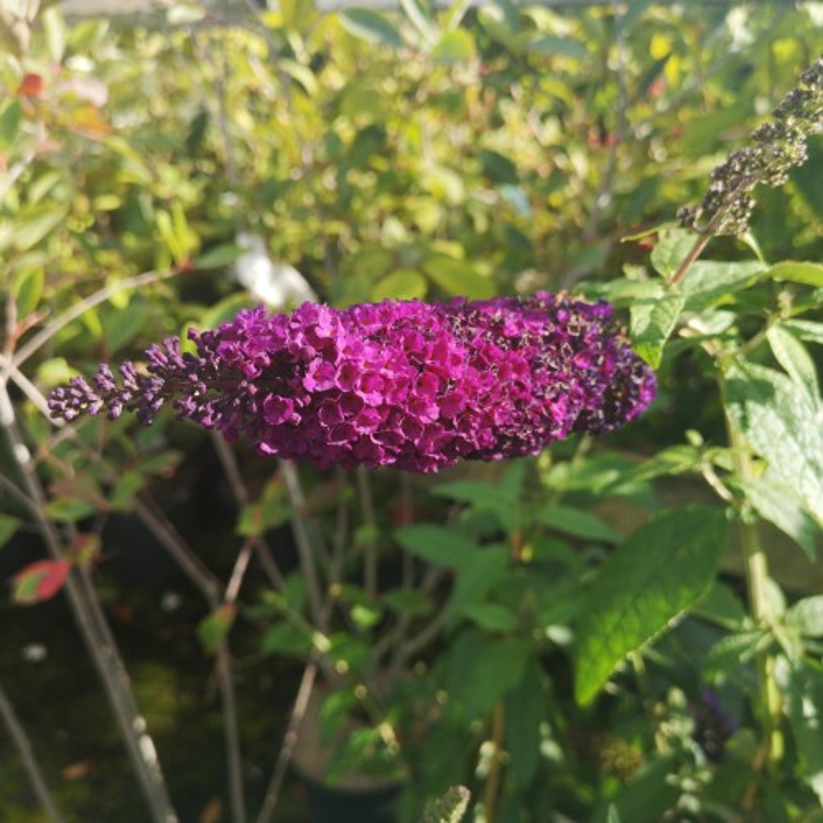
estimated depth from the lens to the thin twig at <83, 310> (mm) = 511
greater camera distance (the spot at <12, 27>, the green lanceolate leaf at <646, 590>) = spot at <12, 27>
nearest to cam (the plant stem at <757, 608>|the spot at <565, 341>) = spot at <565, 341>
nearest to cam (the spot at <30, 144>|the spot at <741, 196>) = spot at <741, 196>
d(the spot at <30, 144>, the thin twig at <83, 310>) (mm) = 67
